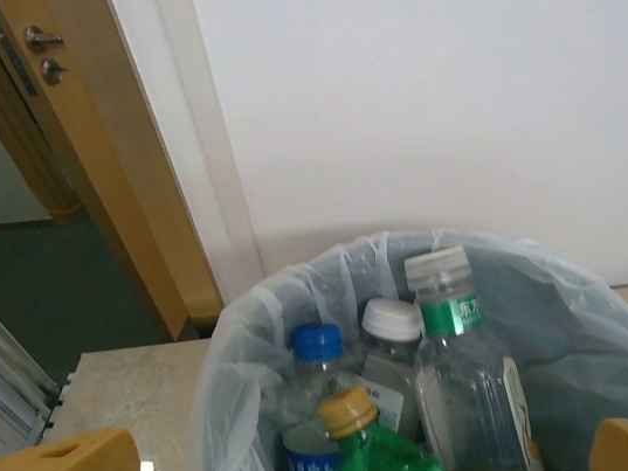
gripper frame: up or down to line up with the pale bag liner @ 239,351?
down
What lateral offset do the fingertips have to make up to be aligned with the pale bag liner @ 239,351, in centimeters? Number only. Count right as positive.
-6.4
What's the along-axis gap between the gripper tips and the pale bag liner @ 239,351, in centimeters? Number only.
13.1
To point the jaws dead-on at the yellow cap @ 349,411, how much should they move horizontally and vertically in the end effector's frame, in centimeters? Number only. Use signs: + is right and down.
[-0.6, 10.2]
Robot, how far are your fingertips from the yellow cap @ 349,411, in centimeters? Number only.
15.9
